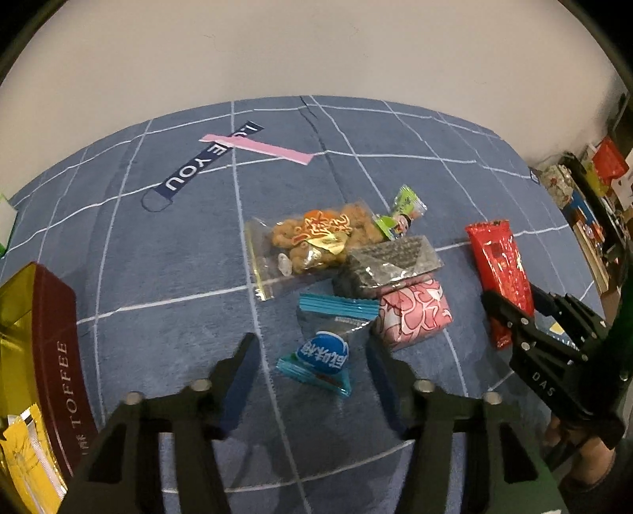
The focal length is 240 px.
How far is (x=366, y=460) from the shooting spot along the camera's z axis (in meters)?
0.109

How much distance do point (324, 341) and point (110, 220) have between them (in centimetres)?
21.5

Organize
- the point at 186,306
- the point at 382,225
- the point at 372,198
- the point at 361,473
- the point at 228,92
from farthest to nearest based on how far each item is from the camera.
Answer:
the point at 228,92
the point at 372,198
the point at 382,225
the point at 186,306
the point at 361,473

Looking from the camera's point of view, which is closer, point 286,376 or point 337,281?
point 286,376

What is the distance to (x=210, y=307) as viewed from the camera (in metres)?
0.144

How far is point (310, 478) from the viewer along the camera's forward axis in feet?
0.334

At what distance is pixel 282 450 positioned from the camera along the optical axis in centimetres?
10.9

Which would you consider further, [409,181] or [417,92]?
[417,92]

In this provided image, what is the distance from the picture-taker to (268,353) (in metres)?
0.135

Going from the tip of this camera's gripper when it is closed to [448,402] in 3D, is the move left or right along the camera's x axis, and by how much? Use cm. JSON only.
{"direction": "right", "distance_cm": 4.3}

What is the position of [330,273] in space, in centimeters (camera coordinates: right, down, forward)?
(1.2, 0.0, 15.8)

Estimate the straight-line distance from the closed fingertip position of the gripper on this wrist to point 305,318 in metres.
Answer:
0.019

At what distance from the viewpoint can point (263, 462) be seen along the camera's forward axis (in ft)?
0.341

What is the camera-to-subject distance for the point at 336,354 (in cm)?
11.5

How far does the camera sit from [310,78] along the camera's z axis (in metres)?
0.278

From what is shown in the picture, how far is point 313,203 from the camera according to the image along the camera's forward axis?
0.632 feet

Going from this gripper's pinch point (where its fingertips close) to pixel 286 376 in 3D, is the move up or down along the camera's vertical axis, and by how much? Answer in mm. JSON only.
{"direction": "down", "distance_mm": 25}

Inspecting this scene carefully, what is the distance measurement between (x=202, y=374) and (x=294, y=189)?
158 millimetres

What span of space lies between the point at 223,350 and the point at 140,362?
60 millimetres

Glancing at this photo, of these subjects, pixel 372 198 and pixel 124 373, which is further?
pixel 372 198

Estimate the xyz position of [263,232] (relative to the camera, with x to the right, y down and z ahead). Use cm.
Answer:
(-3.2, -2.7, 15.7)

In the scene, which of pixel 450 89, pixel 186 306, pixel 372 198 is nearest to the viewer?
pixel 186 306

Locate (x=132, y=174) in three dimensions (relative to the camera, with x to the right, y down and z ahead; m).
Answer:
(-0.192, -0.105, 0.193)

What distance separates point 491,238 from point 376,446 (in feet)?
0.616

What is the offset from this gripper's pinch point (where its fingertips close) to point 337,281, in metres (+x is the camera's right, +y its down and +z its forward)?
(0.016, -0.029, 0.020)

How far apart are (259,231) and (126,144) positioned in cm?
26.7

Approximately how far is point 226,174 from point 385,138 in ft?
0.646
